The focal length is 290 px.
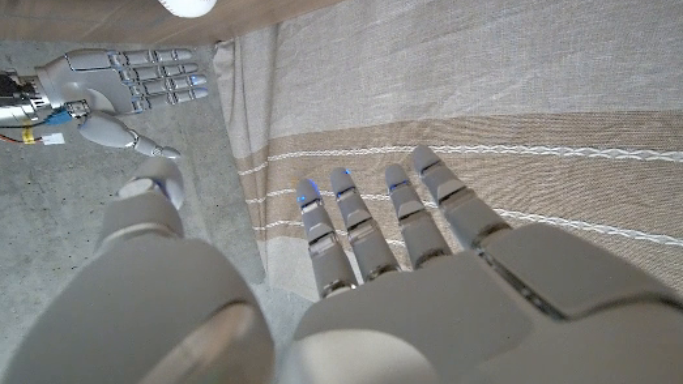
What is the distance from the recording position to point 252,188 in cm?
109.3

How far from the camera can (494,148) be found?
507 mm

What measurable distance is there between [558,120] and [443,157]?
189 millimetres

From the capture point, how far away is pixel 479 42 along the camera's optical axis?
48.1cm

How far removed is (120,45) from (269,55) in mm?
399

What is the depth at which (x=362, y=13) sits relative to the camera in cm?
60.3

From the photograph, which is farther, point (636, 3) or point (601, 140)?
point (601, 140)

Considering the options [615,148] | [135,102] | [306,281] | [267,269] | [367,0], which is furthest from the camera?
[267,269]

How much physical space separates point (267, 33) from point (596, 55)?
74.0 centimetres

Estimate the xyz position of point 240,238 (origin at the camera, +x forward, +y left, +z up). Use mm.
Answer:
(1148, 394, -169)

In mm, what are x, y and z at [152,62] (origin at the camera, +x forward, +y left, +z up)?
(468, 297, 187)

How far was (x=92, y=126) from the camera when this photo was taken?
0.421 meters

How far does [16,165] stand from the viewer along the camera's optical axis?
0.733m

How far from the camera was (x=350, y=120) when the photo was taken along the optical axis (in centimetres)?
70.1

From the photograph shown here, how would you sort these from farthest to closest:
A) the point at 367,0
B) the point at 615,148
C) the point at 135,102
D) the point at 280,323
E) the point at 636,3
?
the point at 280,323 > the point at 367,0 > the point at 135,102 > the point at 615,148 > the point at 636,3

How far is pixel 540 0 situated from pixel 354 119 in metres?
0.386

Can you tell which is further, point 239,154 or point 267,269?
point 267,269

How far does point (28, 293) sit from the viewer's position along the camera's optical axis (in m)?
0.761

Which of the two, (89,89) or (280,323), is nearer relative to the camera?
(89,89)

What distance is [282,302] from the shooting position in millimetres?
1308

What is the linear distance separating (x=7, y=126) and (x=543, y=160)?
75.9 centimetres

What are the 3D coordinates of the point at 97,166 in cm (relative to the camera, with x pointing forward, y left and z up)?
(83.9, 68.9, 6.5)

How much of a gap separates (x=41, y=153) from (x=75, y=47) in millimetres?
262
